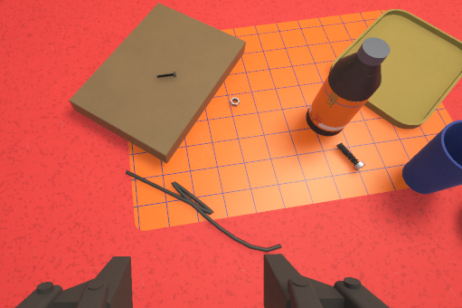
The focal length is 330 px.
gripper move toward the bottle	7.2 inches to the right, 3.8 inches up and 11.1 inches forward
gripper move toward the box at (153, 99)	2.5 inches to the left, 3.5 inches up and 14.7 inches forward
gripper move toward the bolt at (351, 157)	8.7 inches to the right, 0.2 inches up and 13.6 inches forward
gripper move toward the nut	2.6 inches to the right, 3.5 inches up and 15.9 inches forward
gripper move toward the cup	11.4 inches to the right, 0.2 inches up and 10.5 inches forward
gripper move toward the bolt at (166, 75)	1.7 inches to the left, 5.0 inches up and 15.3 inches forward
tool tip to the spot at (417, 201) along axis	12.7 inches
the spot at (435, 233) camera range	16.9 inches
